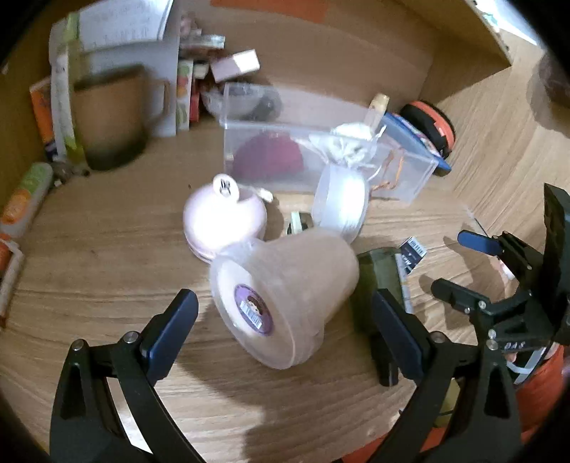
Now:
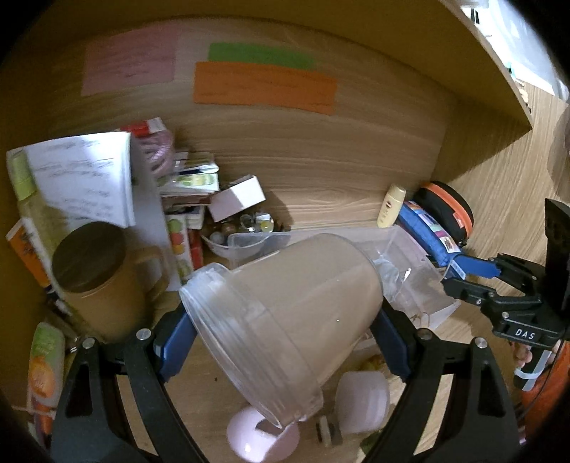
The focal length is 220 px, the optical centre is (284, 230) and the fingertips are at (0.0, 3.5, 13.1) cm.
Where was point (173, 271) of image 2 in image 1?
[172, 111]
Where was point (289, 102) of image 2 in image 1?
[287, 10]
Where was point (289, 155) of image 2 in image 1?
[283, 50]
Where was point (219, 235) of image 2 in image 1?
[217, 91]
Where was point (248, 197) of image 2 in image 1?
[245, 64]
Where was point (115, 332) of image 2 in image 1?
[107, 147]
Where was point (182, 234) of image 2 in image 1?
[188, 79]
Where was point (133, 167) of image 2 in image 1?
[172, 8]
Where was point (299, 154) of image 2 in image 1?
[292, 51]
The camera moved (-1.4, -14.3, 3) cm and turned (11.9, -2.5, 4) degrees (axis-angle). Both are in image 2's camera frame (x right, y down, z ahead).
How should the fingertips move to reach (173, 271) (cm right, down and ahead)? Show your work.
Match in image 1: (172, 111)
Lens distortion: too large to triangulate
Estimated depth: about 23.7 cm
Right of the camera: about -13.4 cm
Down from the camera: about 4.9 cm
Offset = (right, down, depth) - fingertips = (-13.4, 4.9, 23.7) - (0.0, 3.5, 13.1) = (-13.4, 1.4, 10.6) cm
Would the fingertips close on that exact spot? no
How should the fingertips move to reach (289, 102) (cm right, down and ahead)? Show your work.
Match in image 1: (287, 10)
Lens distortion: too large to triangulate
Estimated depth: about 27.7 cm
Right of the camera: about 0.6 cm
Down from the camera: about -18.4 cm
Offset = (right, down, depth) - fingertips = (0.6, -18.4, 27.7) - (0.0, 3.5, 13.1) = (0.6, -21.9, 14.6) cm
Would the fingertips close on that exact spot? no
